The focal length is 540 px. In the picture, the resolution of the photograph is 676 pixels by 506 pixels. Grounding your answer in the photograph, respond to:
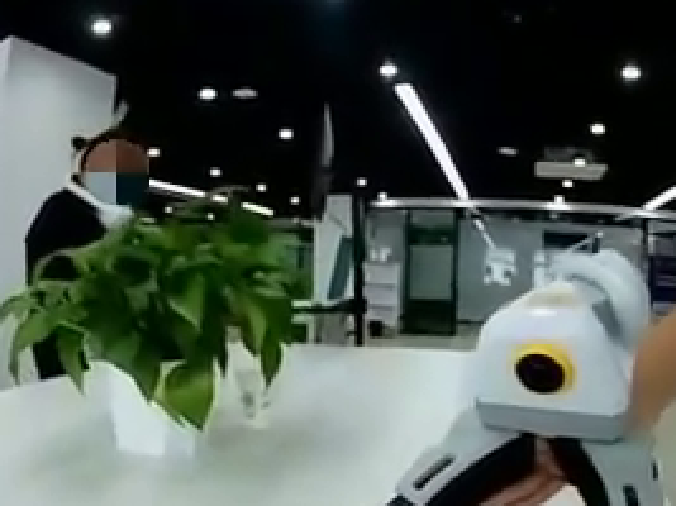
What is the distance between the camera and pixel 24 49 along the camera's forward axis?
2.823 metres

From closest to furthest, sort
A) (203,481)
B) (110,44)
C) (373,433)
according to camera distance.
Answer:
(203,481), (373,433), (110,44)

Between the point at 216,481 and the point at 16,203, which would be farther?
the point at 16,203

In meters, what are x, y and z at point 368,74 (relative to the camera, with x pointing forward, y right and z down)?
(4.211, 0.250, -1.472)

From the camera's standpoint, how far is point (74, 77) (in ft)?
10.630

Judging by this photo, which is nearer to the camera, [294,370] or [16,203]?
[294,370]

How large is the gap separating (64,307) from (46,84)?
3147mm

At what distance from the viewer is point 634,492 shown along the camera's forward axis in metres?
0.187

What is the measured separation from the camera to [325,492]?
1.720ft

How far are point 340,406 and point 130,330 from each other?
494 mm

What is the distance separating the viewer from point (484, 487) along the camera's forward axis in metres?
0.239

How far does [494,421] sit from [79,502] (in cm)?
43.6

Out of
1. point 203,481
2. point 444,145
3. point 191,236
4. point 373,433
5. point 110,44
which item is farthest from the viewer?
point 444,145

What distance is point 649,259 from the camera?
5424 mm

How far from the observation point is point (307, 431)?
2.476 ft

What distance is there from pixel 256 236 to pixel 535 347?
50.2cm

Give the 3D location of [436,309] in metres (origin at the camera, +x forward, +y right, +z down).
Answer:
(5.474, 1.025, 0.573)

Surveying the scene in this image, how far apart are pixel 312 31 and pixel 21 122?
202.1 cm

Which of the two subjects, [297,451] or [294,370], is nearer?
[297,451]

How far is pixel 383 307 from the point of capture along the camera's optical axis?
554.3 centimetres

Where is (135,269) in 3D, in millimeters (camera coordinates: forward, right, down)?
(596, -236, 13)

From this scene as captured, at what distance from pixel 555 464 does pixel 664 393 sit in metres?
0.090

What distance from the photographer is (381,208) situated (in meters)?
5.540
